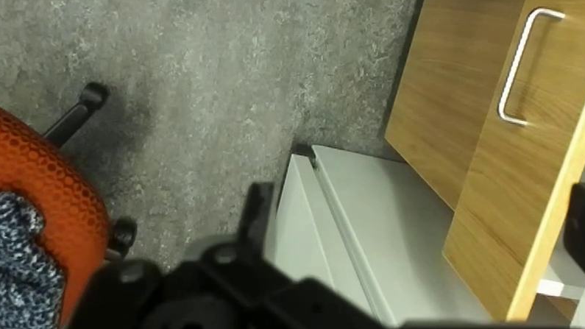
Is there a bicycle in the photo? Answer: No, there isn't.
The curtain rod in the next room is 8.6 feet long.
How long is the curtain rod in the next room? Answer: 8.6 feet
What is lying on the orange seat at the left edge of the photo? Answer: A black and white speckled fabric
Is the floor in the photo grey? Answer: Yes, it is.
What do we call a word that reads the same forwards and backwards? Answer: A word that reads the same forwards and backwards is called a palindrome.
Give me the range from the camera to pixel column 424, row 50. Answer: About 99.2 centimetres
